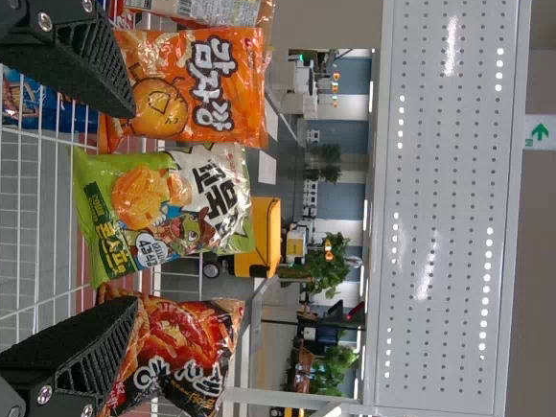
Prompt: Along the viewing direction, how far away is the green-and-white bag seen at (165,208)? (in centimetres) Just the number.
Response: 45.8

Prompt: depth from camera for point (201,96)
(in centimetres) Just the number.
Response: 46.6

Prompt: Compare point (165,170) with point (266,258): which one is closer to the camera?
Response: point (165,170)

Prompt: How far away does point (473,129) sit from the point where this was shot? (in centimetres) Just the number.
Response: 50.6

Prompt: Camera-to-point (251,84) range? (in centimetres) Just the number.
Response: 47.4

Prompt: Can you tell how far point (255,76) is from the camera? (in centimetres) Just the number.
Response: 47.7

